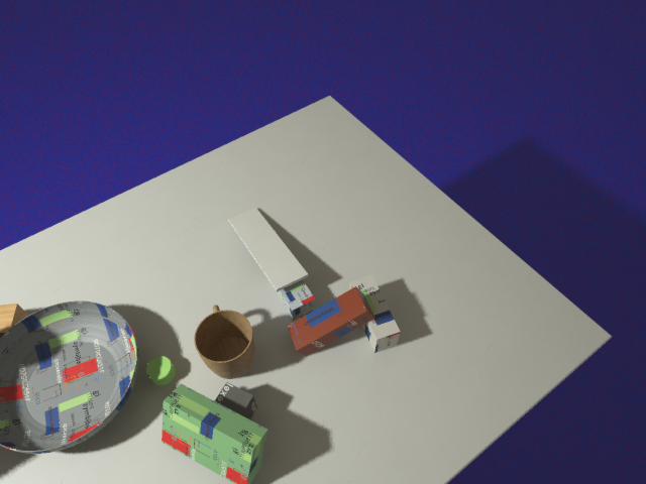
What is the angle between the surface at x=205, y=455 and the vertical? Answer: 26°
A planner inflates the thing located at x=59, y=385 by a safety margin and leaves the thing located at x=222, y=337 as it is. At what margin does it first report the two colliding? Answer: 3.5 inches
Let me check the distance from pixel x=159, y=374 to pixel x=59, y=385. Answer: 6.4 inches
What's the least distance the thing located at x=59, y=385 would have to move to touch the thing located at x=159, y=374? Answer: 0.5 inches
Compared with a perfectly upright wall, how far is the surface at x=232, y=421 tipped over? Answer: 64°
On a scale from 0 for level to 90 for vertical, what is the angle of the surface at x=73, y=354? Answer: 0°
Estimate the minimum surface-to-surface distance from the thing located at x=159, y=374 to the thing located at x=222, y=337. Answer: 1.9 inches
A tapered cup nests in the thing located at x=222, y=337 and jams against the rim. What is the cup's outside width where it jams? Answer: 3.2 inches
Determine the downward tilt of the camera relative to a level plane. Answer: 54°
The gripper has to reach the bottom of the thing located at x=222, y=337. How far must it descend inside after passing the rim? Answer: 3.0 inches
